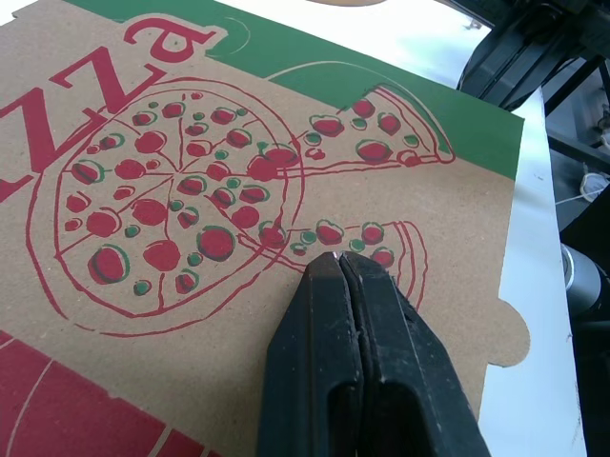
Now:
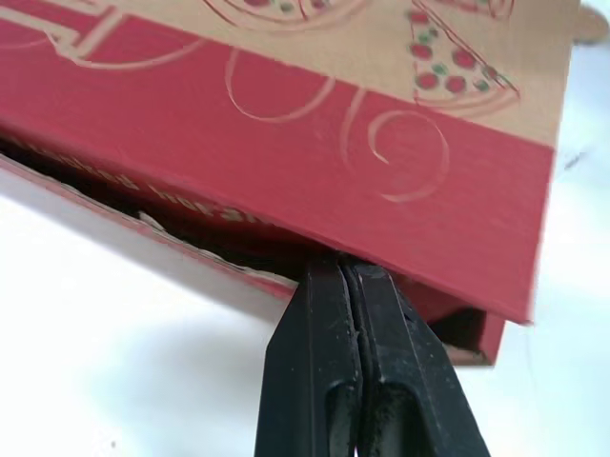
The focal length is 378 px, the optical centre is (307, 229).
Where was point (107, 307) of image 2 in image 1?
out of view
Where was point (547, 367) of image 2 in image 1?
out of view
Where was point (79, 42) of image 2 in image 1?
out of view
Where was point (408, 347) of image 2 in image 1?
on the gripper
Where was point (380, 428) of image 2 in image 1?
on the gripper
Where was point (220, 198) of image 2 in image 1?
out of view
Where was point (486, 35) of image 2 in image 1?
hidden
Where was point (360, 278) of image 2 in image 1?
on the gripper
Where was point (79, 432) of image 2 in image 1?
out of view
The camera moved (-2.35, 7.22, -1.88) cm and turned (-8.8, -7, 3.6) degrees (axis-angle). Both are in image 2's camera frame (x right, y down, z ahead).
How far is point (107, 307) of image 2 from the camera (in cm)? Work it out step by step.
Match in image 1: out of view, so can't triangulate
Estimated depth ≈ 14.4 cm
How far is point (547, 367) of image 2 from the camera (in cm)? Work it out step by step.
Match in image 1: out of view, so can't triangulate
Estimated depth ≈ 14.9 cm
